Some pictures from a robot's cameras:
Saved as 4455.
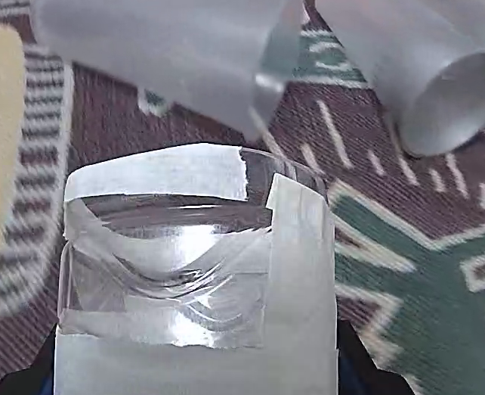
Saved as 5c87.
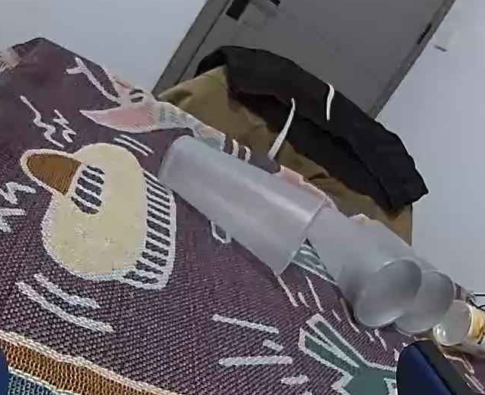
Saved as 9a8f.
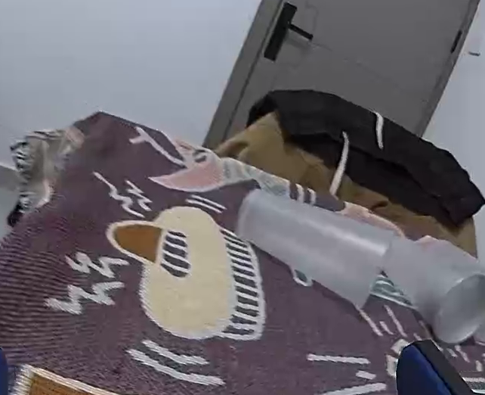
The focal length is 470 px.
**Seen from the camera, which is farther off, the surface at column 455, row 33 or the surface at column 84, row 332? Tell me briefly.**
The surface at column 455, row 33, by depth.

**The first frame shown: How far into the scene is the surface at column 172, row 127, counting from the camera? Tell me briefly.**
I'd say 263 millimetres.

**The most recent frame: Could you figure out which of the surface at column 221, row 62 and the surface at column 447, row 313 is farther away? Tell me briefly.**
The surface at column 221, row 62 is further.

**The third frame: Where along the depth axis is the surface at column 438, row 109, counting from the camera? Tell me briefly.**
1927 millimetres from the camera.

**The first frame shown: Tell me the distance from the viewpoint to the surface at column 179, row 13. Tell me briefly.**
About 221 millimetres.

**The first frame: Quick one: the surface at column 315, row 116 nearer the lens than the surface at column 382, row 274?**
No.

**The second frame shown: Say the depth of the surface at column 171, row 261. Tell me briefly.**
It's roughly 355 millimetres from the lens.

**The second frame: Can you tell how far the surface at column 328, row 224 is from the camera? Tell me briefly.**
Close to 553 millimetres.

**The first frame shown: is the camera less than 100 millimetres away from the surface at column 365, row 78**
No.

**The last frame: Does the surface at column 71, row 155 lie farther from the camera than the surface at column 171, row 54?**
No.

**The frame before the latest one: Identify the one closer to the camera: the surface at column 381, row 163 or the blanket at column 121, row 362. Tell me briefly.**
The closer one is the blanket at column 121, row 362.

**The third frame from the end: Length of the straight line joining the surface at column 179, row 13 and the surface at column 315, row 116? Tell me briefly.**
It's about 113 millimetres.

